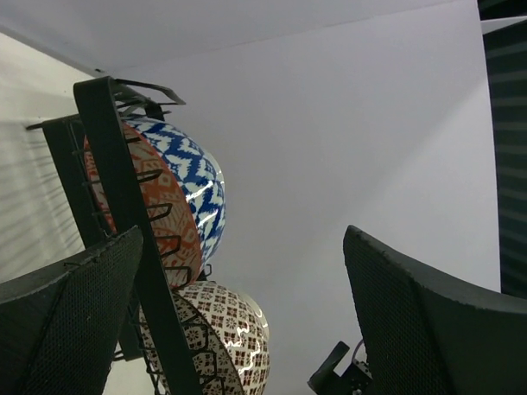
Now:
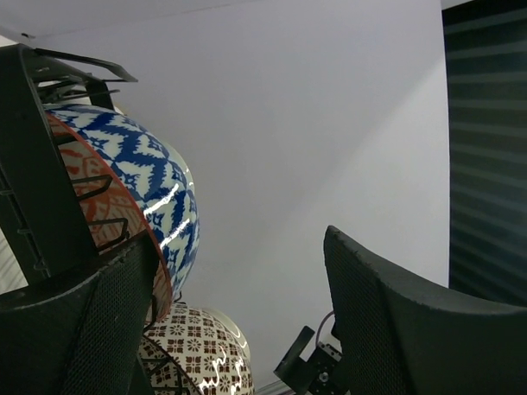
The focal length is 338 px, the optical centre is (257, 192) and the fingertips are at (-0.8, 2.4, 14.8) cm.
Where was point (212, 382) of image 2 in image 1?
[231, 336]
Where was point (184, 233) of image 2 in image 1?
[211, 211]
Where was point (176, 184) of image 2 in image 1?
[208, 175]
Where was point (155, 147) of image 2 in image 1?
[193, 147]
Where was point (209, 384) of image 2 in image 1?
[228, 337]
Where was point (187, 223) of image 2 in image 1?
[214, 204]
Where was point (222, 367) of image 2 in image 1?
[240, 328]
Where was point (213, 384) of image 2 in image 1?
[232, 338]
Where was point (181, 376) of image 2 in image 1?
[208, 329]
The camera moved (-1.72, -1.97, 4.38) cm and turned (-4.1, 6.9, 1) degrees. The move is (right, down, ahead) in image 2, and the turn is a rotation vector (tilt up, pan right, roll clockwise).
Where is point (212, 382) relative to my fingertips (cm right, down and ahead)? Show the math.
In image 1: (231, 336)
Lens distortion: small
Without the rotation = (231, 336) rotated by (4.1, -6.9, -1) degrees = (193, 311)
Shift in y = 311 − 382 = -71 px
Pixels from centre = 311 − 192 = 119 px
Depth = (focal length × move down − pixels from centre × move ahead) ÷ shift = (338 × (-1.97) − 119 × 4.38) ÷ (-71) = (-665.86 − 521.22) ÷ (-71) = -1187.08 ÷ (-71) = 16.7 cm
Right of the camera = (x − centre x) × depth ÷ focal length = (212 − 257) × 16.7 ÷ 338 = -2.2 cm
Down from the camera = (y − centre y) × depth ÷ focal length = (382 − 192) × 16.7 ÷ 338 = 9.4 cm
Offset = (right, down, depth) − fingertips = (-2.2, 9.4, 16.7) − (-0.8, 2.4, 14.8) = (-1.4, 7.0, 1.9) cm
Between the fingers? no
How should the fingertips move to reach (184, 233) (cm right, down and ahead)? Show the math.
In image 1: (211, 211)
Lens distortion: small
Without the rotation = (211, 211) rotated by (4.1, -6.9, -1) degrees = (169, 188)
Shift in y = 188 − 233 = -45 px
Pixels from centre = 188 − 192 = -4 px
Depth = (focal length × move down − pixels from centre × move ahead) ÷ shift = (338 × (-1.97) − (-4) × 4.38) ÷ (-45) = (-665.86 − (-17.52)) ÷ (-45) = -648.34 ÷ (-45) = 14.4 cm
Right of the camera = (x − centre x) × depth ÷ focal length = (184 − 257) × 14.4 ÷ 338 = -3.1 cm
Down from the camera = (y − centre y) × depth ÷ focal length = (233 − 192) × 14.4 ÷ 338 = 1.7 cm
Offset = (right, down, depth) − fingertips = (-3.1, 1.7, 14.4) − (-0.8, 2.4, 14.8) = (-2.3, -0.7, -0.4) cm
Between the fingers? maybe
